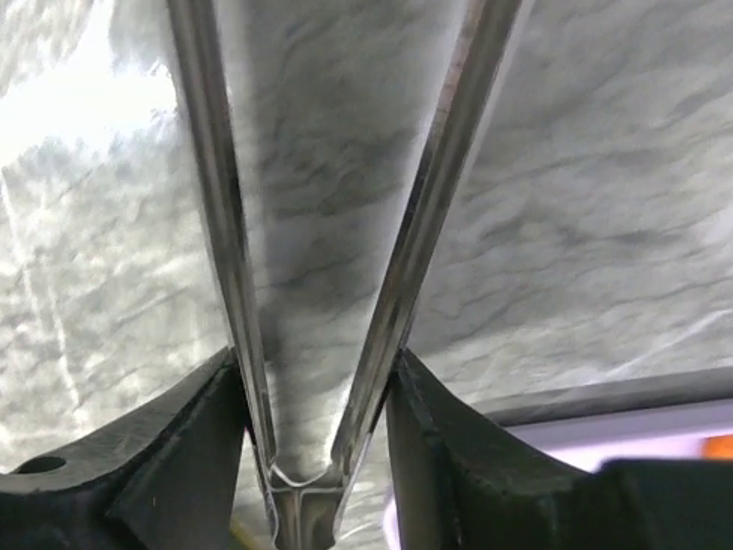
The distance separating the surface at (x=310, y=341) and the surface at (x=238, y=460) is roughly 0.033 meters.
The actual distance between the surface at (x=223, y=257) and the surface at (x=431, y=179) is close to 0.046 meters.
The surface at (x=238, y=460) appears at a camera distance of 0.132 meters.
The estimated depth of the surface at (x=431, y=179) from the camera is 0.117 meters.
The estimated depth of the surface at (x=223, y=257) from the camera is 0.123 meters.
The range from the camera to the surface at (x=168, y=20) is 0.094 meters.
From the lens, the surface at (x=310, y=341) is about 0.147 meters away.
